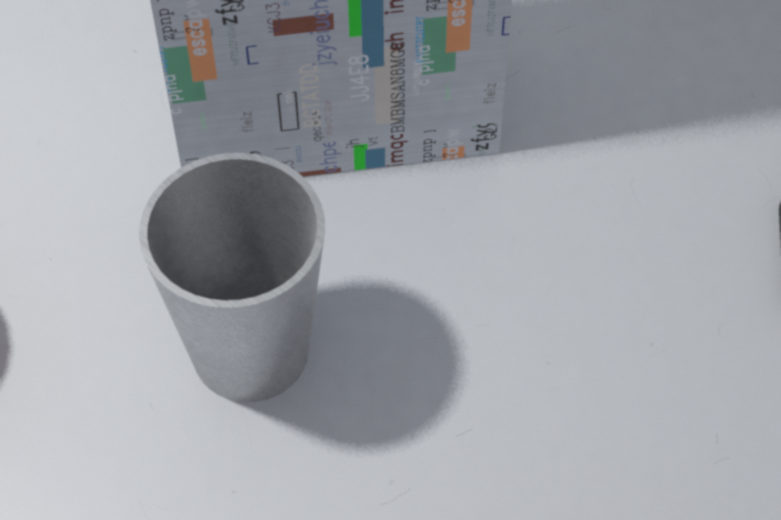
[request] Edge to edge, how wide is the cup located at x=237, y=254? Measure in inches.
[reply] Roughly 2.5 inches.
